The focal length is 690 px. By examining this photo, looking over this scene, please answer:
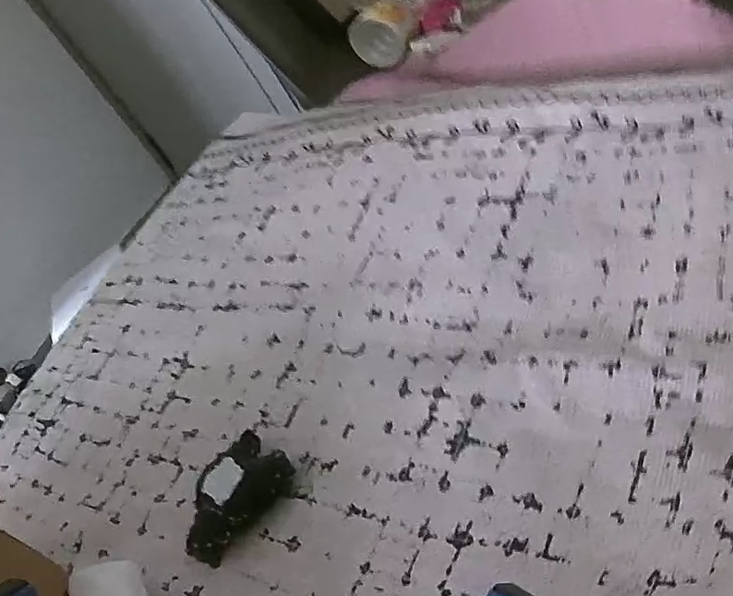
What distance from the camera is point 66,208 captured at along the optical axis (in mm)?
1443

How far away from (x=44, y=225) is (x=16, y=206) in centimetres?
8.2

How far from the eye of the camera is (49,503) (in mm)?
383

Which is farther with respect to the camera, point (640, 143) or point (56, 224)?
point (56, 224)

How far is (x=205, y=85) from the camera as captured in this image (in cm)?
136.1

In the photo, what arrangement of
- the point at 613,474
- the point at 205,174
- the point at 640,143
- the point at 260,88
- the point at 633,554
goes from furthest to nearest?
the point at 260,88, the point at 205,174, the point at 640,143, the point at 613,474, the point at 633,554

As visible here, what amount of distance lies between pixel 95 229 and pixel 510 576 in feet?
4.794

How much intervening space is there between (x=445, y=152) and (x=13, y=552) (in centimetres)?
33.9

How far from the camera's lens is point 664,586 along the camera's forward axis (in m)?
0.200

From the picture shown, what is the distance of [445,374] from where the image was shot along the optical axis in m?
0.317

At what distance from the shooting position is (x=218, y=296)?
1.461 ft

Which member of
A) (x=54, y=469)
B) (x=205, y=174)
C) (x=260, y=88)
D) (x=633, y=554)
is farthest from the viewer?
(x=260, y=88)

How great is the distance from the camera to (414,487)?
0.285 meters

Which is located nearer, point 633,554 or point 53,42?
point 633,554

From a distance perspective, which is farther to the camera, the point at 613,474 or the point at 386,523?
the point at 386,523

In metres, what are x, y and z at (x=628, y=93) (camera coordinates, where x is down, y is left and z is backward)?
(-0.131, -0.164, -0.396)

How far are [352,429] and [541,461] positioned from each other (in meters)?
0.098

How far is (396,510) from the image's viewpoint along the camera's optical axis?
0.281 meters

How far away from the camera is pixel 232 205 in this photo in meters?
0.515

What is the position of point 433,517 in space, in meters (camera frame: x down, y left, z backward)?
(0.088, -0.029, -0.271)

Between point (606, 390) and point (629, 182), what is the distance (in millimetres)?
133

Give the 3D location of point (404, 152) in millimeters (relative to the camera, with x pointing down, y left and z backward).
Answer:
(-96, -27, -449)

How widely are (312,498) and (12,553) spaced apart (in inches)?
5.87
